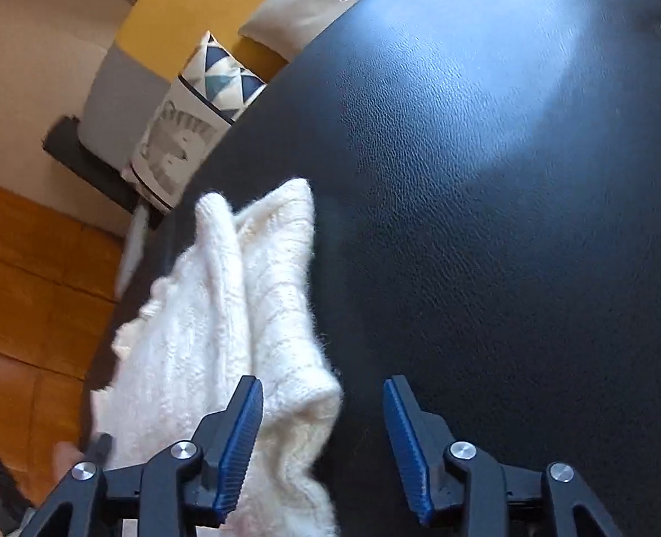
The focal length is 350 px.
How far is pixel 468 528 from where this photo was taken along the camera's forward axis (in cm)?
4.9

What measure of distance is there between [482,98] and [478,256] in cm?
9.2

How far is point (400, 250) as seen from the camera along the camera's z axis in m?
0.164

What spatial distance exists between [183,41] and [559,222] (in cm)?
98.4

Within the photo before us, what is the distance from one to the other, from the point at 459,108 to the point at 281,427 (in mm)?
185

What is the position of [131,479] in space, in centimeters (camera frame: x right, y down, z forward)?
(-5.0, 5.2, 6.4)

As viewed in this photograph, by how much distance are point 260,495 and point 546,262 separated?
0.156 m

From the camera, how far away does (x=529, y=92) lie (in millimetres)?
136

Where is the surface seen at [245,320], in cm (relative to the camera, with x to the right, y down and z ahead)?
(-4.5, 2.7, 18.0)

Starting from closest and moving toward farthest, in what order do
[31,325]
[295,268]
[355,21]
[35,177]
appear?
[295,268] → [355,21] → [31,325] → [35,177]

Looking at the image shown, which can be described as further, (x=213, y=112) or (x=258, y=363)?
(x=213, y=112)

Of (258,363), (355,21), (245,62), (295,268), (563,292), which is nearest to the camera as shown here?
(563,292)

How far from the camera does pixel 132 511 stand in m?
0.059

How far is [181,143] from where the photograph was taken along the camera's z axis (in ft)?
2.690

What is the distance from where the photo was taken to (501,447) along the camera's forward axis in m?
0.098

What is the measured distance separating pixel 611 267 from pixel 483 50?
151 mm

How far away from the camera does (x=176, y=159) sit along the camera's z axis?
844mm

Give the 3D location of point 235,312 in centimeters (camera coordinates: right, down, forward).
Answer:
(-5.1, 2.3, 18.2)

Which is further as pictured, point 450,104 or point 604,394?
point 450,104

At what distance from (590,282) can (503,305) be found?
3.6cm

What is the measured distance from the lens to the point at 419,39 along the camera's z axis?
0.214 metres

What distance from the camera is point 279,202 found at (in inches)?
8.61

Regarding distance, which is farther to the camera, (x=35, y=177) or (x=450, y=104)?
(x=35, y=177)
